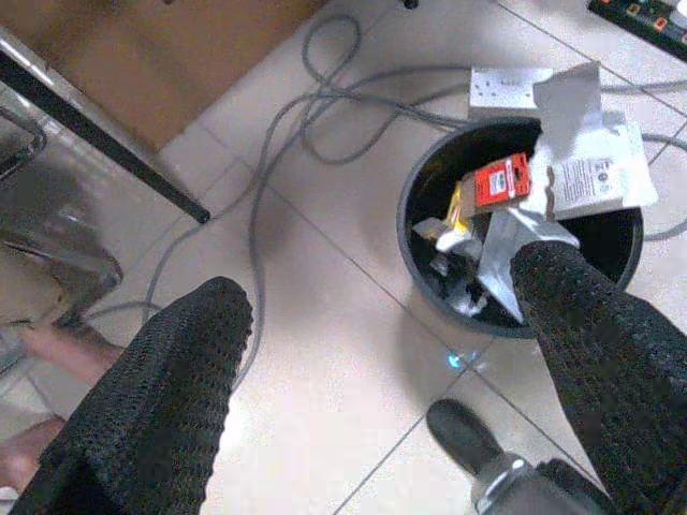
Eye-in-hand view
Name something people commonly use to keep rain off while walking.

An umbrella

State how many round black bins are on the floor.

There is one round black bin.

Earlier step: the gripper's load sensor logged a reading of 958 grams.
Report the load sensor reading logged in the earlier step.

958 grams

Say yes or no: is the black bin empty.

No, it has items inside.

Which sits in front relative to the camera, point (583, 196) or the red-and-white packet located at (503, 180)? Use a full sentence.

In the depth comparison of point (583, 196) and the red-and-white packet located at (503, 180), the closer one is point (583, 196).

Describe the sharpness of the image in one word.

Blurry

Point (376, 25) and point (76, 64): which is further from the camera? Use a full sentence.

In terms of distance to the camera, between point (376, 25) and point (76, 64) the larger belongs to point (376, 25).

